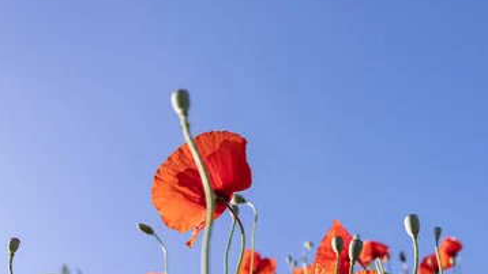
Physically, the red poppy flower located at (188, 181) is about six centimetres in length.
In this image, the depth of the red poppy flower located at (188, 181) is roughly sixty centimetres.
